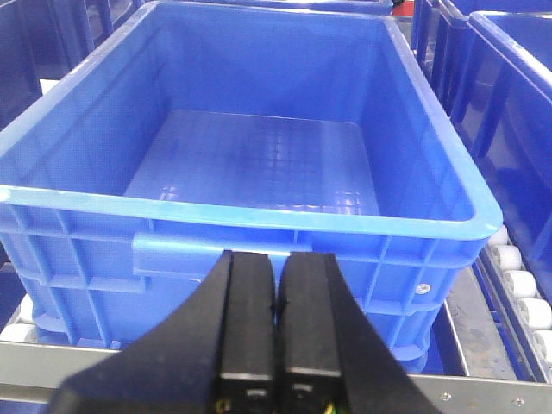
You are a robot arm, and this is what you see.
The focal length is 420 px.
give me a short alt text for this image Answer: Wrist camera view of a gripper over an empty blue plastic crate.
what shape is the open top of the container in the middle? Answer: It's roughly rectangular with rounded corners.
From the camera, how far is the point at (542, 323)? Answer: 0.397 meters
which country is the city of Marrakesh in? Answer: Morocco
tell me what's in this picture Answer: An empty blue plastic crate sits in front of the dark gripper, with more blue crates around it and a row of white rollers along the right side.
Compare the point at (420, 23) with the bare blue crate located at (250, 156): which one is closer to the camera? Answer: The bare blue crate located at (250, 156)
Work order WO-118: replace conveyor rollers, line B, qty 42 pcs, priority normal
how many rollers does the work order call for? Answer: 42 pcs
